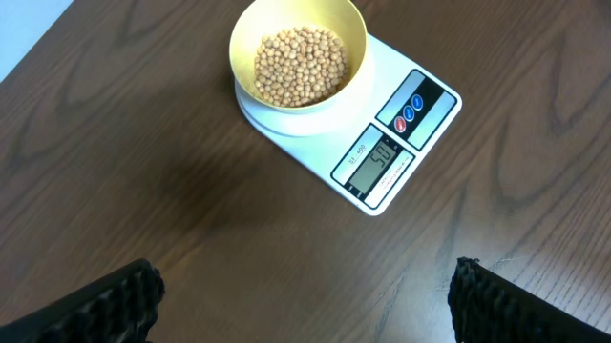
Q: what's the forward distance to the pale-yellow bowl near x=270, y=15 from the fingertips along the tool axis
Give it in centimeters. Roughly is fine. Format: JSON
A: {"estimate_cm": 25}
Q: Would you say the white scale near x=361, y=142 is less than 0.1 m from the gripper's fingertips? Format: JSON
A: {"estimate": false}
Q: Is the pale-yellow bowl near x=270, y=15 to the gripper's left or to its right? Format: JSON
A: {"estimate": "left"}
